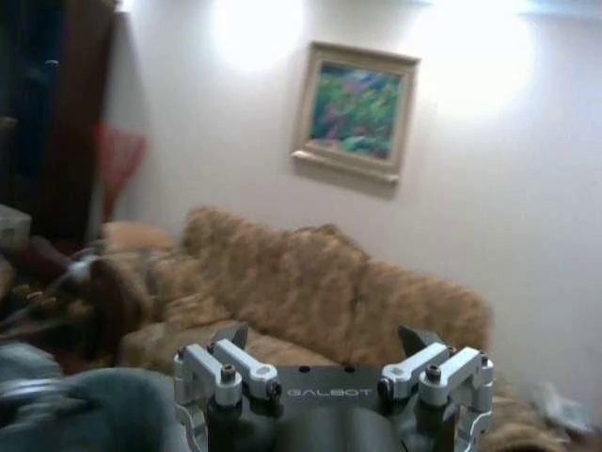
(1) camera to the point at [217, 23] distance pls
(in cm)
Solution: 248.1 centimeters
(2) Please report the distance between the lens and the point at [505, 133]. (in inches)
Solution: 78.3 inches
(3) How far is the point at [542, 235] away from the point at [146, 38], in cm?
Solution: 325.1 centimeters
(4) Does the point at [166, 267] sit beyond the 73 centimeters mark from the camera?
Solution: Yes
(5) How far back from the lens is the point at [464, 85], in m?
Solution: 2.048 meters
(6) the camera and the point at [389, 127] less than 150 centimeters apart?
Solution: No
